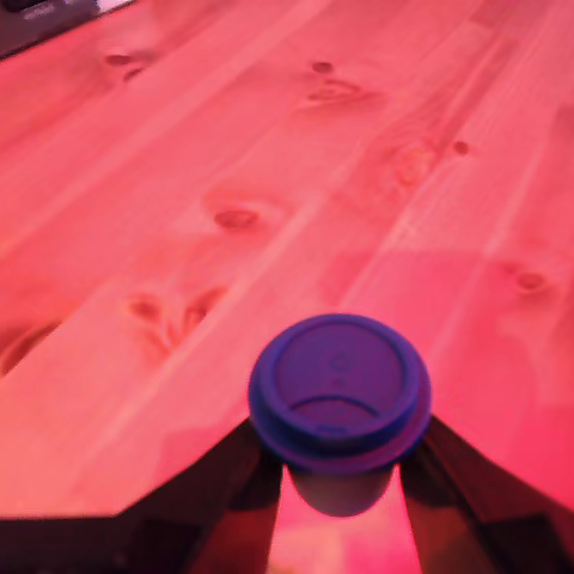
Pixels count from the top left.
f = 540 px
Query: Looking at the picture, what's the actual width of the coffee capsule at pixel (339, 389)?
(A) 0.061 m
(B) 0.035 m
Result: (B) 0.035 m
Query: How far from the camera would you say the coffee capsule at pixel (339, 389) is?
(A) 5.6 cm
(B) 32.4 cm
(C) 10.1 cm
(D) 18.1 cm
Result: (C) 10.1 cm
